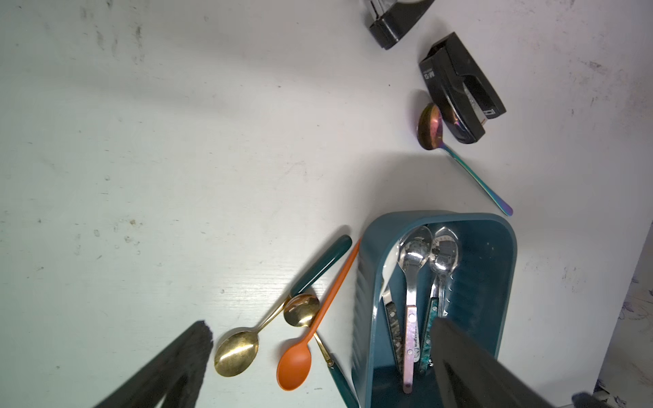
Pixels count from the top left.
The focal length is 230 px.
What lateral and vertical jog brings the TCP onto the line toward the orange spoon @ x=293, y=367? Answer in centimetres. left by 3.4 centimetres, down by 18.6 centimetres
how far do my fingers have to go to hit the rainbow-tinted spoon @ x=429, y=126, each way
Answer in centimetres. right by 11.2 centimetres, up by 4.5 centimetres, forward by 18.7 centimetres
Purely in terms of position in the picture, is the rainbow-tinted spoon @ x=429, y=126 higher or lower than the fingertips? higher
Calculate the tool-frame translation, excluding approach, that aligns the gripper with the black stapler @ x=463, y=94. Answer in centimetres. right by 14.0 centimetres, up by 7.4 centimetres
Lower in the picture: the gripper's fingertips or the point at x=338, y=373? the point at x=338, y=373
